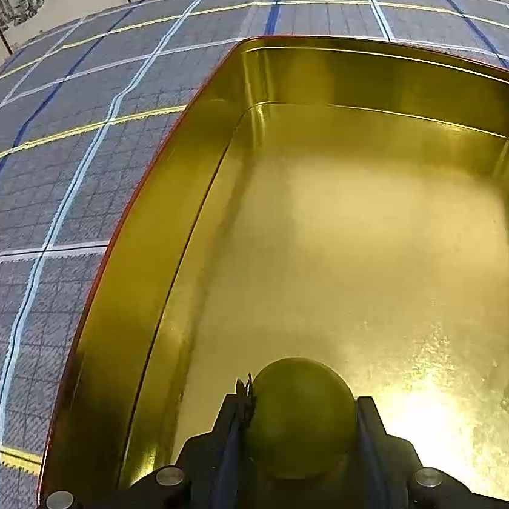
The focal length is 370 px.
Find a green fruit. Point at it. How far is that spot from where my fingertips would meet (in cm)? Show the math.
Where the fingertips would meet: pixel (296, 405), depth: about 13.1 cm
Green fruit: pixel (303, 419), depth: about 9.7 cm
Ahead = object depth - fingertip depth = 9.7 - 13.1 = -3.4 cm
Right of the fingertips: about 0.2 cm
Down from the fingertips: about -0.5 cm
Distance = sqrt(ahead^2 + right^2 + down^2) = sqrt((-3.4)^2 + 0.2^2 + (-0.5)^2) = 3.4 cm
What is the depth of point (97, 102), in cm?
23.1
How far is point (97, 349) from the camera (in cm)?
10.5
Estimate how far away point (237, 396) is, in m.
0.106
